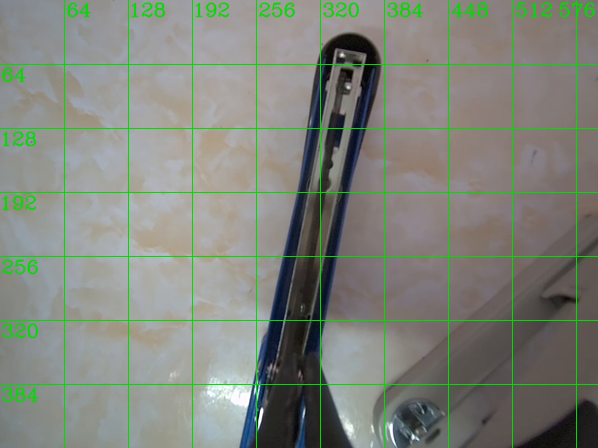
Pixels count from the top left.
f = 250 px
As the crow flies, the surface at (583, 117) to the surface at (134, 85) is 23.9 centimeters.
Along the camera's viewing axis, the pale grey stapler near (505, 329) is 12.6 centimeters out.
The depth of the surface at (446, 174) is 13.0 centimeters.
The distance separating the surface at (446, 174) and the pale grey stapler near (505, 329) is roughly 7.9 centimeters.
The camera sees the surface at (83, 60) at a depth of 14.8 centimeters.
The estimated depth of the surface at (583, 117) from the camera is 12.5 centimeters.
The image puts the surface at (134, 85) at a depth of 14.6 centimeters.
